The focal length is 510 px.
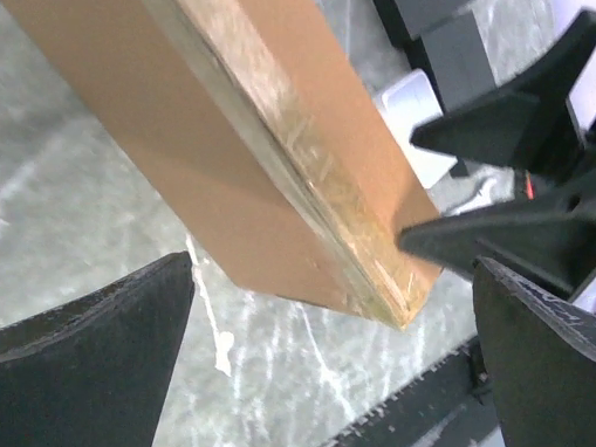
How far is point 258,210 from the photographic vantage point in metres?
0.27

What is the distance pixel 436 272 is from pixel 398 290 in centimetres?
2.8

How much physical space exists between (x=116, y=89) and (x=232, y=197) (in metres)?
0.09

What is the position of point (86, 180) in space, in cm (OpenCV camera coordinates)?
(-13.7, -2.8, 34.4)

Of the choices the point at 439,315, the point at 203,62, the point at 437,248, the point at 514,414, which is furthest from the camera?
the point at 439,315

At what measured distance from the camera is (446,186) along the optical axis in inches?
21.42

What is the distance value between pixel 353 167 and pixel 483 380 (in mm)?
443

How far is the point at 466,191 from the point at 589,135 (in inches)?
12.28

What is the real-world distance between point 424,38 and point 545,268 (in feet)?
1.11

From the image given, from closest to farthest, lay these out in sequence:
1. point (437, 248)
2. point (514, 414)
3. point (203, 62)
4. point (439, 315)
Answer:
1. point (514, 414)
2. point (203, 62)
3. point (437, 248)
4. point (439, 315)

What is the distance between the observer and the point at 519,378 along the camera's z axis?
103 mm

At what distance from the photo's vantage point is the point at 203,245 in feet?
1.26

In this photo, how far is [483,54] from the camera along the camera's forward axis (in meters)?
0.54

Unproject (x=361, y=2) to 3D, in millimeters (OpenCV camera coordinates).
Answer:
(61, -212, 473)

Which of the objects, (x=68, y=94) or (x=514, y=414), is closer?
(x=514, y=414)

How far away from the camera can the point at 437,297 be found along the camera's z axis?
0.54 meters

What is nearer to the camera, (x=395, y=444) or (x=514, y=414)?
(x=514, y=414)

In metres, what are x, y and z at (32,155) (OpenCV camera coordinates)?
(-0.162, -0.043, 0.326)

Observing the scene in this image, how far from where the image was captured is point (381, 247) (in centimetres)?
23.8

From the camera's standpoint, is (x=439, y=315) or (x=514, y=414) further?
(x=439, y=315)

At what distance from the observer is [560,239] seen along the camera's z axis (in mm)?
207

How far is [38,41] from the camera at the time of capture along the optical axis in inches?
12.59

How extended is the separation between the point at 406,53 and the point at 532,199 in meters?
0.34
